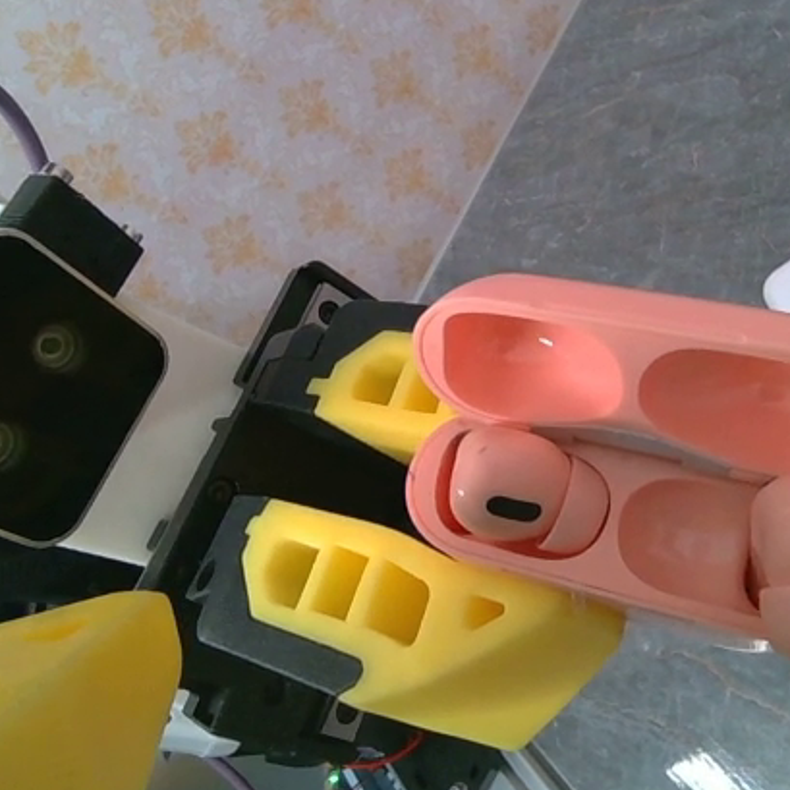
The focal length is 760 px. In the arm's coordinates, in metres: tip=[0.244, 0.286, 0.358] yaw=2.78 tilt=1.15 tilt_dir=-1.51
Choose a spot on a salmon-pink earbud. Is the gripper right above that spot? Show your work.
Salmon-pink earbud: pixel (518, 491)
Spot straight below the gripper: (561, 636)
Offset right in the picture ≈ 0.005 m (measured in the arm's xy plane; from this camera angle, the point appears left of the landing spot)
Offset up in the picture ≈ 0.015 m
Picture right, in the arm's axes = (cos(yaw), sin(yaw)) = (cos(2.78), sin(2.78)) = (-0.935, 0.354)
Picture up, in the arm's axes = (-sin(yaw), cos(yaw)) = (-0.354, -0.935)
Move = offset right × picture right + offset up × picture up = 0.005 × (-0.935, 0.354) + 0.015 × (-0.354, -0.935) = (-0.010, -0.012) m
Target = tip + move = (0.244, 0.286) + (-0.010, -0.012) = (0.234, 0.274) m
Length of the move = √((-0.010)² + (-0.012)²) = 0.016 m
Lined up (within 0.02 m)? 0.016 < 0.02, so yes
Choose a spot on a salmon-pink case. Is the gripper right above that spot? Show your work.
Salmon-pink case: pixel (694, 400)
Spot straight below the gripper: (561, 636)
Offset right in the picture ≈ 0.026 m
Offset up in the picture ≈ 0.025 m
Picture right, in the arm's axes = (cos(yaw), sin(yaw)) = (cos(2.78), sin(2.78)) = (-0.935, 0.354)
Picture up, in the arm's axes = (-sin(yaw), cos(yaw)) = (-0.354, -0.935)
Move = offset right × picture right + offset up × picture up = 0.026 × (-0.935, 0.354) + 0.025 × (-0.354, -0.935) = (-0.033, -0.014) m
Target = tip + move = (0.244, 0.286) + (-0.033, -0.014) = (0.211, 0.272) m
Length of the move = √((-0.033)² + (-0.014)²) = 0.036 m
Lined up (within 0.02 m)? 0.036 ≥ 0.02, so no
